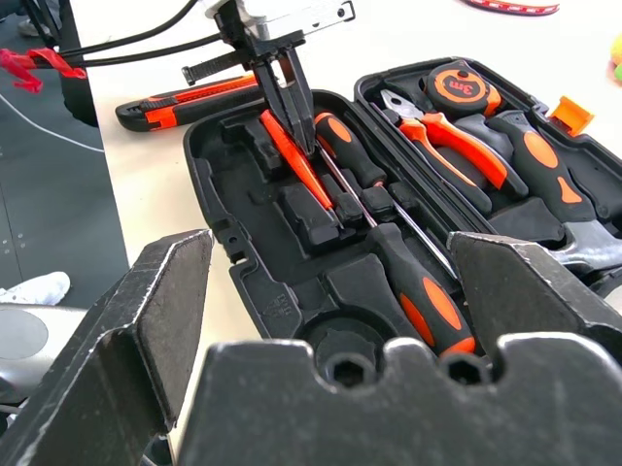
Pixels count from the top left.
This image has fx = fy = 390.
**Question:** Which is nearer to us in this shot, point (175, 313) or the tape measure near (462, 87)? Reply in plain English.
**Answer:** That's point (175, 313).

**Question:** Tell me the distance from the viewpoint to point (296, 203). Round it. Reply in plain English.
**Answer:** 25 cm or so.

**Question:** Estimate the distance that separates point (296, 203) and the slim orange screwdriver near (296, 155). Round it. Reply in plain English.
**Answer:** Best guess: 4 cm.

